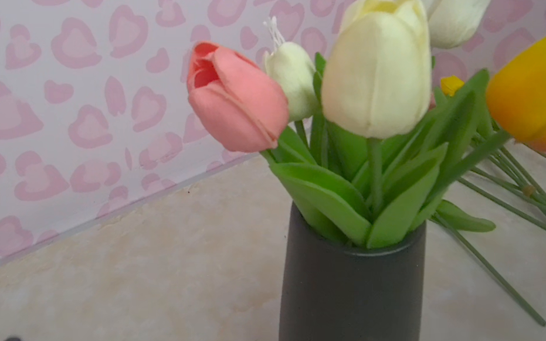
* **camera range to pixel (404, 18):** 12 cm
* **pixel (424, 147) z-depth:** 21 cm
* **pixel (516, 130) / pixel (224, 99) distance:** 12 cm
